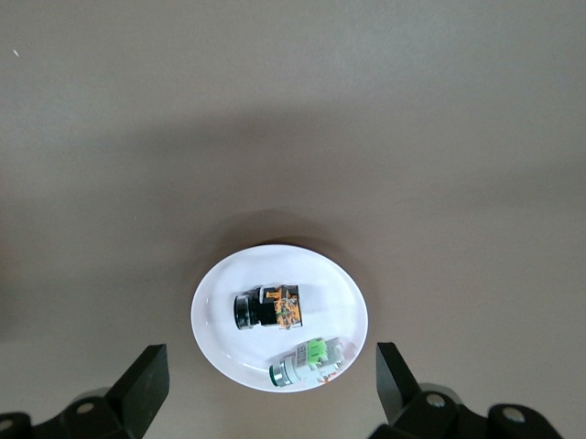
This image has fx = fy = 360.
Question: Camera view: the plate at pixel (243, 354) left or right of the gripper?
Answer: left

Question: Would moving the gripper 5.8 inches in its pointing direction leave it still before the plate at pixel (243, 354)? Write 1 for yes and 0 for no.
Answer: 1

